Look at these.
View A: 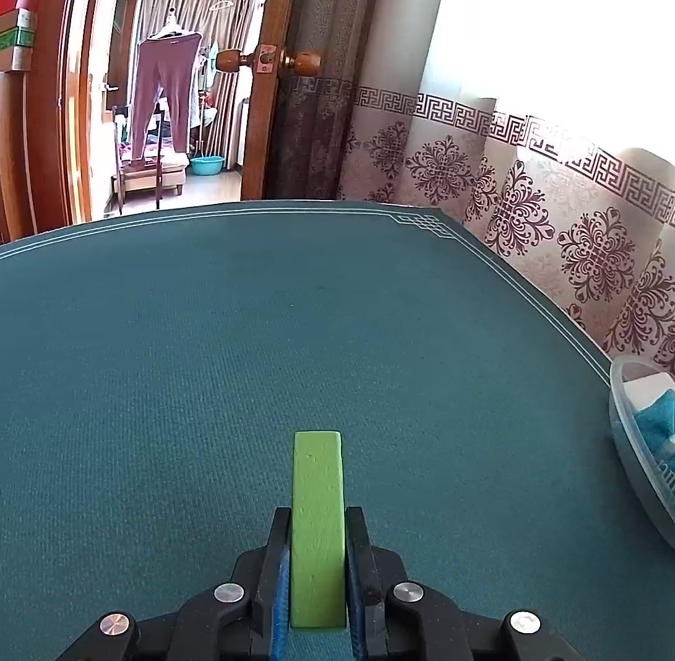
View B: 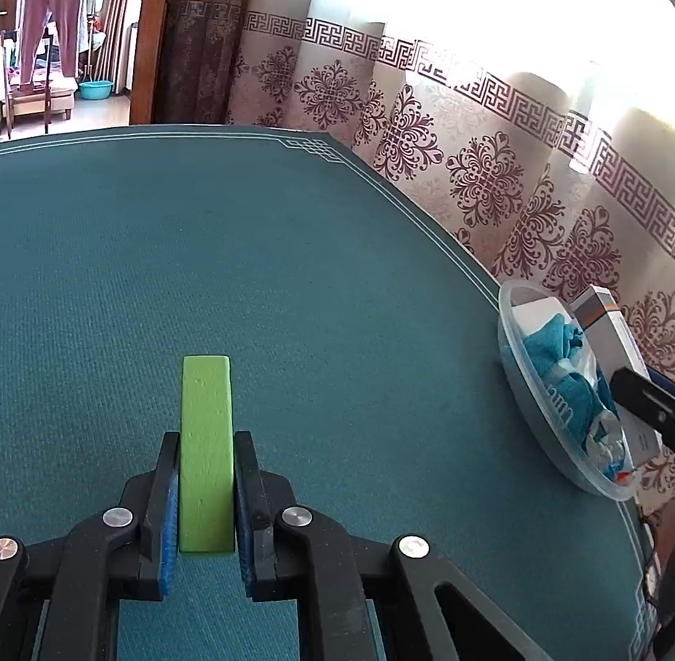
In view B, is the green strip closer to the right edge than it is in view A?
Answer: no
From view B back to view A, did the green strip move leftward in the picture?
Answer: no
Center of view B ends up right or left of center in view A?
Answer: right
